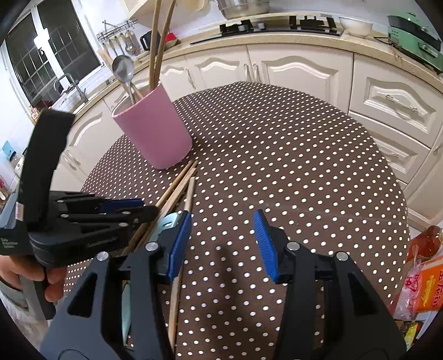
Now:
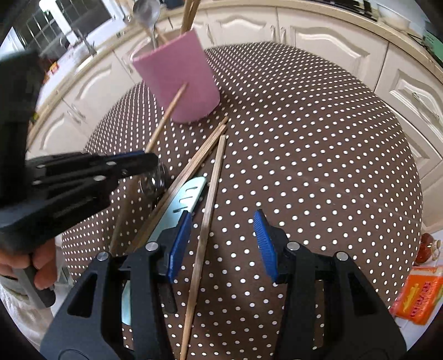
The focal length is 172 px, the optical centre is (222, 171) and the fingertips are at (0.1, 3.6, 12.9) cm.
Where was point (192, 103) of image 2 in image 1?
[167, 151]
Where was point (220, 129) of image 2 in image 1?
[191, 172]
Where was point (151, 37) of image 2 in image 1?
[128, 93]
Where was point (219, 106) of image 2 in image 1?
[191, 151]
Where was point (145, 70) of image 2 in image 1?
[125, 124]
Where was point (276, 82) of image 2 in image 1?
[241, 122]
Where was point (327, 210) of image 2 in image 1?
[308, 233]
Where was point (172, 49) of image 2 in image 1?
[145, 104]
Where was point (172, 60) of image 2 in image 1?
[146, 114]
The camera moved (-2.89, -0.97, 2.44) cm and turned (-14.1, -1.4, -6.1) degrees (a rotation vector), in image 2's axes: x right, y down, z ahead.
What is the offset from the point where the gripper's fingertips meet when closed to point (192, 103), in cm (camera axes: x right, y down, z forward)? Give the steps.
Same point in image 1: (167, 151)
Lens distortion: small
Without the rotation = (167, 151) rotated by (14.1, 1.4, 6.1) degrees = (173, 100)
Disparity in x = 173 - 192 = -19 px
Pixels from centre = 173 - 222 = -49 px
Depth = (focal length * move right - pixels from centre * move ahead) / disparity = (172 * (-2.89) - (-49) * 2.44) / (-19) = (-497.08 - (-119.56)) / (-19) = -377.52 / (-19) = 19.9 cm
Right of the camera ≈ -3.7 cm
Down from the camera ≈ -8.3 cm
From the fingertips = (right, down, depth) - fingertips = (-3.7, -8.3, 19.9) - (0.1, 3.6, 12.9) = (-3.8, -11.9, 7.0) cm
Between the fingers? no
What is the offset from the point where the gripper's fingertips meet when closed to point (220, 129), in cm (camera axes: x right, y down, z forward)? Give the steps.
Same point in image 1: (191, 172)
Lens distortion: small
Without the rotation = (191, 172) rotated by (14.1, 1.4, 6.1) degrees = (197, 126)
Disparity in x = 197 - 220 = -23 px
Pixels from centre = 197 - 222 = -25 px
Depth = (focal length * move right - pixels from centre * move ahead) / disparity = (172 * (-2.89) - (-25) * 2.44) / (-23) = (-497.08 - (-61)) / (-23) = -436.08 / (-23) = 19.0 cm
Right of the camera = (x - centre x) * depth / focal length = (220 - 222) * 19.0 / 172 = -0.2 cm
Down from the camera = (y - centre y) * depth / focal length = (129 - 171) * 19.0 / 172 = -4.6 cm
From the fingertips = (right, down, depth) - fingertips = (-0.2, -4.6, 19.0) - (0.1, 3.6, 12.9) = (-0.3, -8.2, 6.1) cm
Between the fingers? no
